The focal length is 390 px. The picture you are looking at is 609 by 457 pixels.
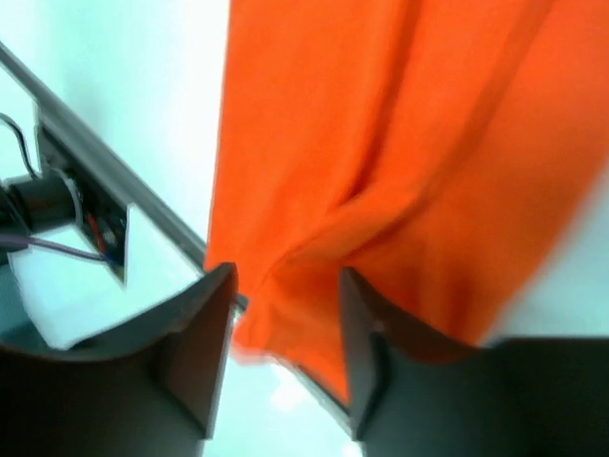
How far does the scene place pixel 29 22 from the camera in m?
0.403

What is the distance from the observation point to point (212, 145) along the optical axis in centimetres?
27.3

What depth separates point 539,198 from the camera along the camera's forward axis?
151 mm

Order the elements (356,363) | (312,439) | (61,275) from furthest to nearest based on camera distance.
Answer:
(61,275) → (312,439) → (356,363)

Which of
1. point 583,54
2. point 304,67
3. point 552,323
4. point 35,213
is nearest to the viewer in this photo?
point 583,54

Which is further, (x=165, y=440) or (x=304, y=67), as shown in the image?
(x=304, y=67)

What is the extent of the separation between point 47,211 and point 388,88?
0.390 m

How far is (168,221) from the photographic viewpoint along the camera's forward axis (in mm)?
345

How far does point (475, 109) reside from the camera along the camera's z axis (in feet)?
0.501

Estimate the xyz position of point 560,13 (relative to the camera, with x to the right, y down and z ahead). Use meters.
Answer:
(0.084, -0.071, 0.128)

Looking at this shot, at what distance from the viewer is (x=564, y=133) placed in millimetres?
138

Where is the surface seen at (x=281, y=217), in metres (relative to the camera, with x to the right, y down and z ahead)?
(-0.014, -0.007, 0.239)

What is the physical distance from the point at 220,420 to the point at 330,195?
303mm

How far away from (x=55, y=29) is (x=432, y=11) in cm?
37.8

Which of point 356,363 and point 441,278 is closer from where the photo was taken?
point 356,363

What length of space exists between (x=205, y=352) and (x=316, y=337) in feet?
0.432

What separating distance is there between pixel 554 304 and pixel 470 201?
0.055 meters

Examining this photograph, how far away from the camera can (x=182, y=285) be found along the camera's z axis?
360 millimetres

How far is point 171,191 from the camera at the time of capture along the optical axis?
328 millimetres

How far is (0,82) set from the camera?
50.1cm

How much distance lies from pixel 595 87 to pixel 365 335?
0.378ft

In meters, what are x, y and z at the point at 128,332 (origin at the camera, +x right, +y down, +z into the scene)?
(-0.037, 0.022, 0.082)
